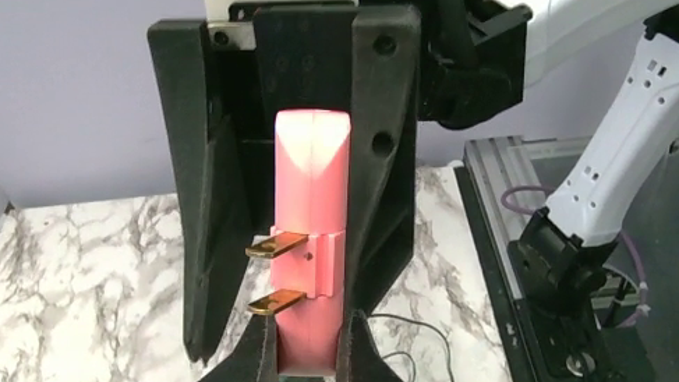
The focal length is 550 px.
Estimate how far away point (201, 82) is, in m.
0.200
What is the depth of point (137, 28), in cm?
69.7
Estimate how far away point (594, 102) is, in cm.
81.9
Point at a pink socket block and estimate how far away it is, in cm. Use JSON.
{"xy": [311, 135], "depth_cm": 11.9}
